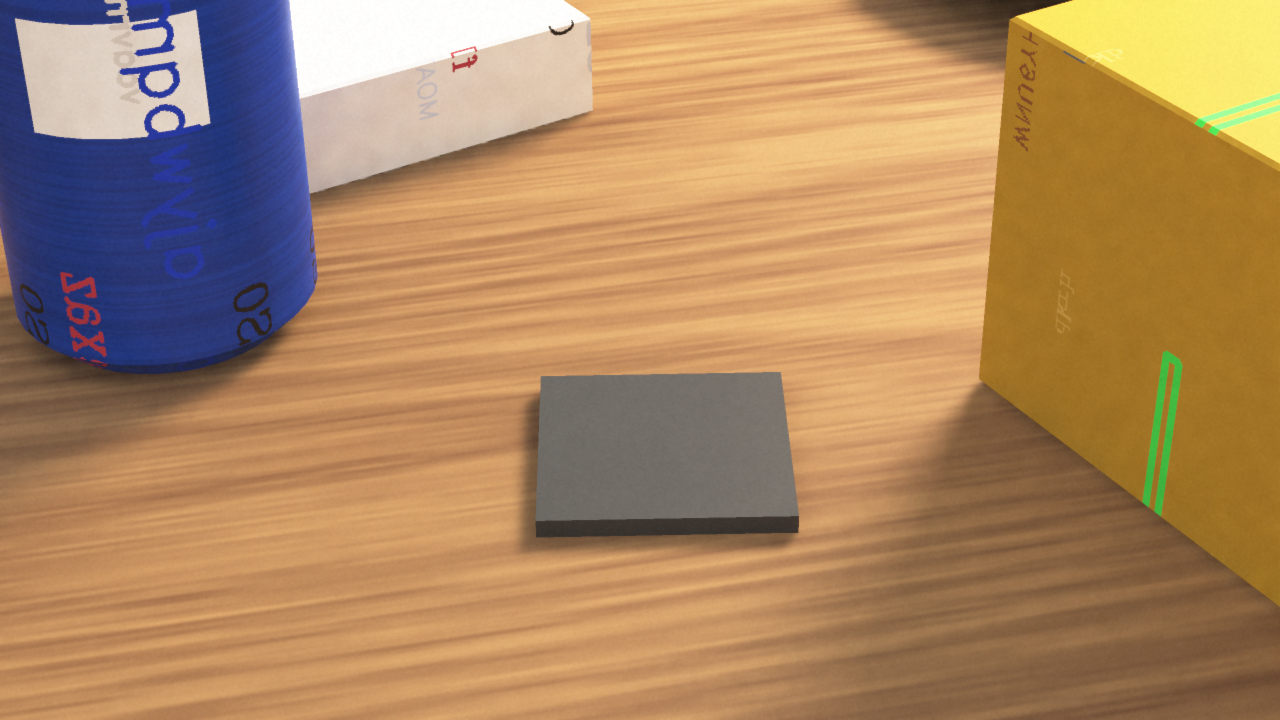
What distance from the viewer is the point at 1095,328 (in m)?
0.411

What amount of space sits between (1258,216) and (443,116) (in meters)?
0.221

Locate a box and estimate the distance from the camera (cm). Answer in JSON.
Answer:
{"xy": [431, 78], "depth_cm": 52.0}

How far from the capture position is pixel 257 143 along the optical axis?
435 mm

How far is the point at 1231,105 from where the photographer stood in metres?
0.375

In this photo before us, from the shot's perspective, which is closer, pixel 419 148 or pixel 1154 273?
pixel 1154 273

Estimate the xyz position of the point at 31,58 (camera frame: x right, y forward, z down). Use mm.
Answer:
(-111, 413, -55)

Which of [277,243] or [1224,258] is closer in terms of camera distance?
[1224,258]

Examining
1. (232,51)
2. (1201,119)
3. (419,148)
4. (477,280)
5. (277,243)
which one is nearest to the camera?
(1201,119)

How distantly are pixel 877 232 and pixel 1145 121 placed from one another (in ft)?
0.404

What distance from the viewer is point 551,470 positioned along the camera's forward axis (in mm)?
419

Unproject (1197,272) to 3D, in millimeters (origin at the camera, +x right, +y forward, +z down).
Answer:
(94, 382, -15)

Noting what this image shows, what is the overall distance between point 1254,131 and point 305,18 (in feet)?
0.824

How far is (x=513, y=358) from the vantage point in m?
0.458

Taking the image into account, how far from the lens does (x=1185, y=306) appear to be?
38.7 centimetres

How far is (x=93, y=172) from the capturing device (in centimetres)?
42.3

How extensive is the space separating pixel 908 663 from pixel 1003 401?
8.3 centimetres

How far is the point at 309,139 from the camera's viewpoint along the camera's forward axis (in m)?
0.509
